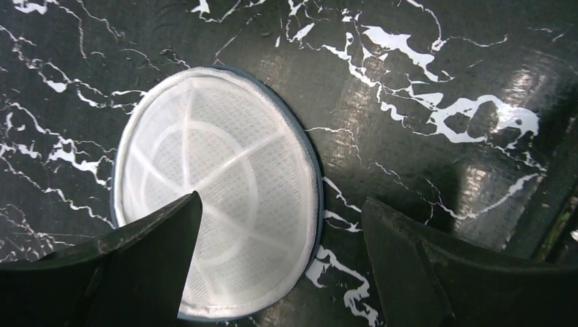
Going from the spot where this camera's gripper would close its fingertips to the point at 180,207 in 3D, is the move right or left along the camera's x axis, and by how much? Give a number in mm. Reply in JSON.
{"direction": "left", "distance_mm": 41}

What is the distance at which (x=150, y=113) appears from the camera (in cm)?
20.1

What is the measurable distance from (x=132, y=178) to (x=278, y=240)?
0.117 metres

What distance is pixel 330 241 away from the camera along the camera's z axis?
167mm

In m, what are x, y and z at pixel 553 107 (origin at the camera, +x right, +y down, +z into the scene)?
(0.118, -0.026, 0.127)

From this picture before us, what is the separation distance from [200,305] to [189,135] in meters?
0.112

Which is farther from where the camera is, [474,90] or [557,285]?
[474,90]

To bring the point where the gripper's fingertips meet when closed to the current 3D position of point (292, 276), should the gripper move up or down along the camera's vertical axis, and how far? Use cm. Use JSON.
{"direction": "down", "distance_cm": 4.5}

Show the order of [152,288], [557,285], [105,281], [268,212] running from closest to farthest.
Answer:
1. [557,285]
2. [105,281]
3. [152,288]
4. [268,212]

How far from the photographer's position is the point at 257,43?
0.586ft

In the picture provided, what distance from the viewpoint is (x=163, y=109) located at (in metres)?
0.196

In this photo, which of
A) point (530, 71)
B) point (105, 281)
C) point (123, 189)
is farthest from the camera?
point (123, 189)

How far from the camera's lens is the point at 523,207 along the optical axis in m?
0.133

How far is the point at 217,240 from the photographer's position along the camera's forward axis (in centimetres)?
18.6

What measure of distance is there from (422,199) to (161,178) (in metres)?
0.161

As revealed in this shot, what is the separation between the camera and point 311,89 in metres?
0.167

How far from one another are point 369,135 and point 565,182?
86 mm

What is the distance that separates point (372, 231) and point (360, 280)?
4.7 centimetres

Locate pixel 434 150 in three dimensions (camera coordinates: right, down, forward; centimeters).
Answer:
(7.5, -0.8, 14.5)

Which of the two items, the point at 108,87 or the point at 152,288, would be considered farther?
the point at 108,87

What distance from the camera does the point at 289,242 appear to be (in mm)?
170

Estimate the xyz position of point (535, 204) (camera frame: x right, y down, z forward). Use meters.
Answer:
(0.113, 0.017, 0.131)

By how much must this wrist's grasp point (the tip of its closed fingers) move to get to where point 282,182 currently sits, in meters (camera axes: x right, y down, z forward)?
(0.001, -0.010, 0.020)

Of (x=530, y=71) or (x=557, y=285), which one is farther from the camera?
(x=530, y=71)

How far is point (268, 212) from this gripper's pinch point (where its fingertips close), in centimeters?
2.6

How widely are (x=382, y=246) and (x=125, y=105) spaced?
0.675ft

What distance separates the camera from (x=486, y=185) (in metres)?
0.138
